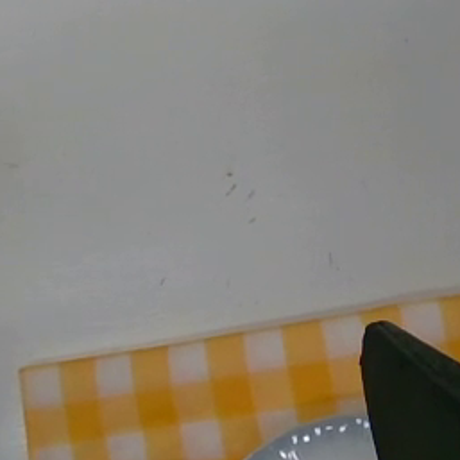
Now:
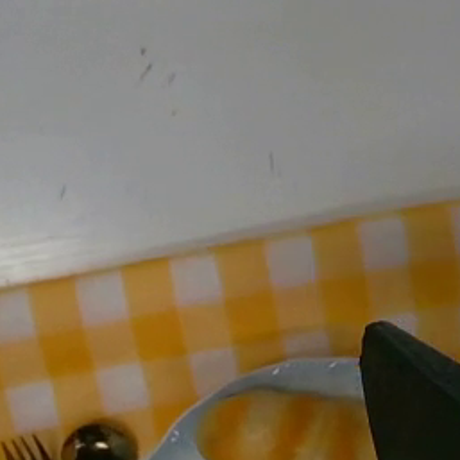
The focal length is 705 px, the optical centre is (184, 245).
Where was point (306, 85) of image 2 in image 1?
[359, 198]
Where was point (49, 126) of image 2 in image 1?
[155, 230]
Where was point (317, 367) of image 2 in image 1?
[363, 422]
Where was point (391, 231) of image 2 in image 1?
[429, 313]
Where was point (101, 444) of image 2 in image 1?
out of view
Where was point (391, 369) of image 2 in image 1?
on the gripper
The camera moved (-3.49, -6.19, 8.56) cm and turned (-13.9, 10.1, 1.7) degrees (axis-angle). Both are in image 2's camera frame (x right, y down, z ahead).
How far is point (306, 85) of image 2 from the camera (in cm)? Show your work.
Match in image 1: (359, 198)
Lens distortion: small
With the camera's turn undone = (359, 198) rotated by (13.9, -10.1, -1.7) degrees = (232, 20)
Shift in x = 232 - 306 = -74 px
Pixels from centre = 232 - 184 = 48 px
Depth = (focal length * move right - pixels from centre * move ahead) / shift = (705 * (-3.49) - 48 * 8.56) / (-74) = (-2460.45 - 410.88) / (-74) = -2871.33 / (-74) = 38.8 cm
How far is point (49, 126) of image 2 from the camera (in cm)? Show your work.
Match in image 1: (155, 230)
Lens distortion: small
With the camera's turn undone = (155, 230) rotated by (13.9, -10.1, -1.7) degrees = (21, 54)
Shift in y = 54 - 126 = -72 px
Pixels from centre = 54 - 245 = -191 px
Depth = (focal length * move down - pixels from centre * move ahead) / shift = (705 * (-6.19) - (-191) * 8.56) / (-72) = (-4363.95 - (-1634.96)) / (-72) = -2728.99 / (-72) = 37.9 cm
